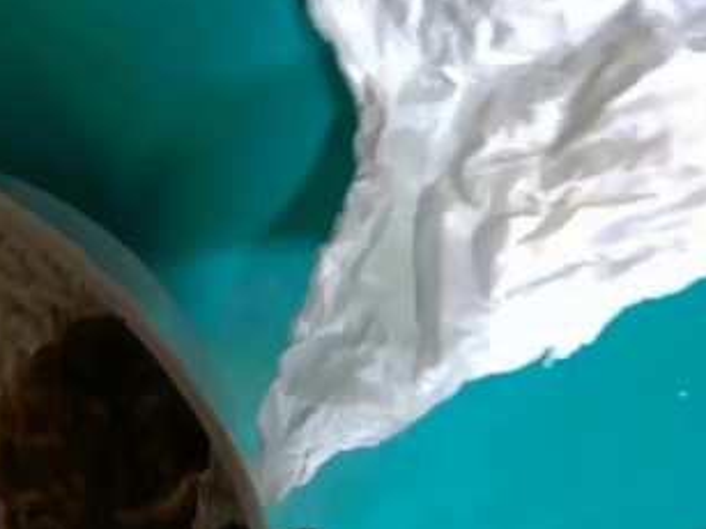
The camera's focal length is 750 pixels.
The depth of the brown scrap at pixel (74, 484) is 105 millimetres.
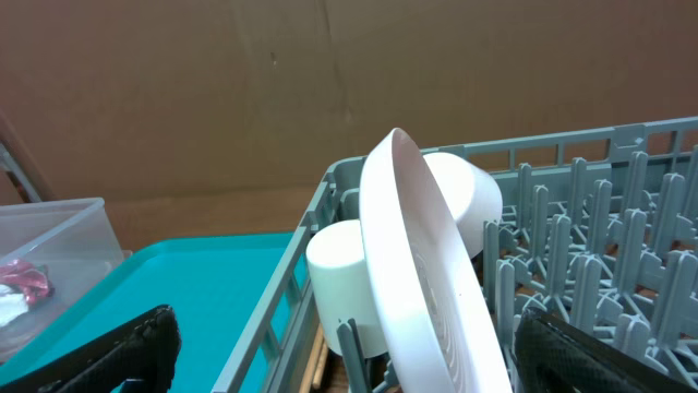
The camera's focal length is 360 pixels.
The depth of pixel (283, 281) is 262 millimetres.
